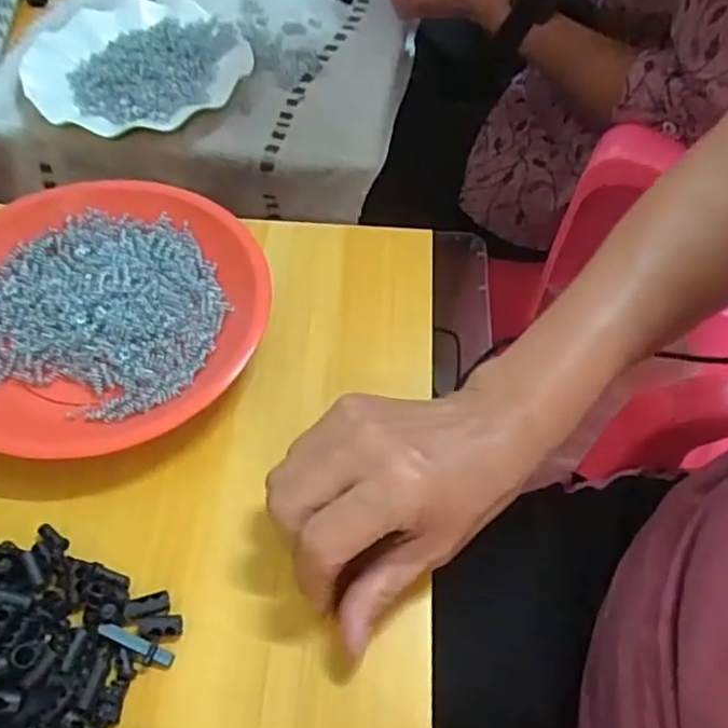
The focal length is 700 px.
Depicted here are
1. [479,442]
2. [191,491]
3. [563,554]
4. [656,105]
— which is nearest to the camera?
[479,442]

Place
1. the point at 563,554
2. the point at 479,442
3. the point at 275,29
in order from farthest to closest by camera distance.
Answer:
the point at 275,29
the point at 563,554
the point at 479,442

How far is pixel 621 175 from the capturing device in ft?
1.85

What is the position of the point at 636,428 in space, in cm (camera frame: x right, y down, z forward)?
(17.9, 4.3, 46.3)

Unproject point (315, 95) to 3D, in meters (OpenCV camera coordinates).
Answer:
(-0.042, -0.226, 0.598)

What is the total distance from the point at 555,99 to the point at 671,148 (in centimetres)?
15.7

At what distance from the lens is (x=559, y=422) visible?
0.33 meters

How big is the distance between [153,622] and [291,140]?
0.40 m

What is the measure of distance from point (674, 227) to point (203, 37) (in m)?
0.45

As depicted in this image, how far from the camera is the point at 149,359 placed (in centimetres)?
38.0

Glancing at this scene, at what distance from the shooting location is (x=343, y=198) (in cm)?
58.0

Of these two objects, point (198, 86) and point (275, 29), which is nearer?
point (198, 86)

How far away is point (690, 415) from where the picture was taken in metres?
0.44

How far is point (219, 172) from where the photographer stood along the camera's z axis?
1.901ft

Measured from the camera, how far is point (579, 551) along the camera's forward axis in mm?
440

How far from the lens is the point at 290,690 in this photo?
292 millimetres

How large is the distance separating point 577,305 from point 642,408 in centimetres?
14.7

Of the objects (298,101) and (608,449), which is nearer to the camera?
(608,449)

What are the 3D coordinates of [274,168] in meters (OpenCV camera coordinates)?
(-0.071, -0.154, 0.558)

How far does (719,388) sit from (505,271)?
1.161 ft

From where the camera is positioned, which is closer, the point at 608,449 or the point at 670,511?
the point at 670,511

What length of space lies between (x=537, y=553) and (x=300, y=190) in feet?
1.12

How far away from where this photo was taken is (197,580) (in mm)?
319
